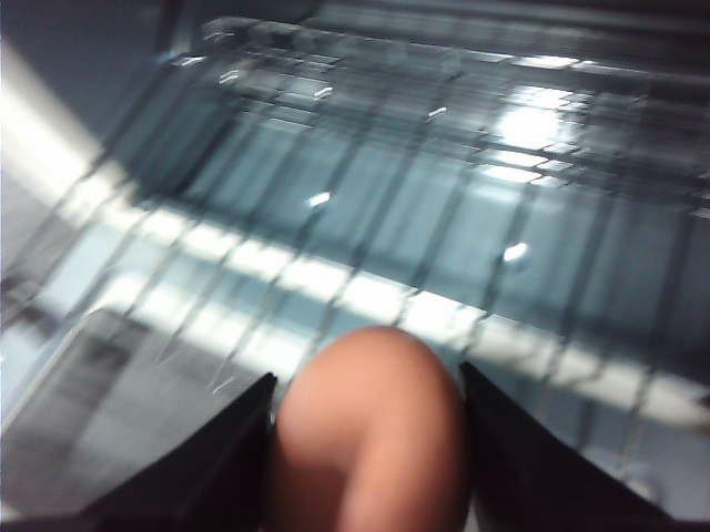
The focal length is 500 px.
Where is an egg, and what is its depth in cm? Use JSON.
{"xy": [368, 454], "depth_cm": 8.9}
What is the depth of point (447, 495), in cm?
8.9
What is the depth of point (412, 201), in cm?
24.8
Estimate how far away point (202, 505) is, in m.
0.07
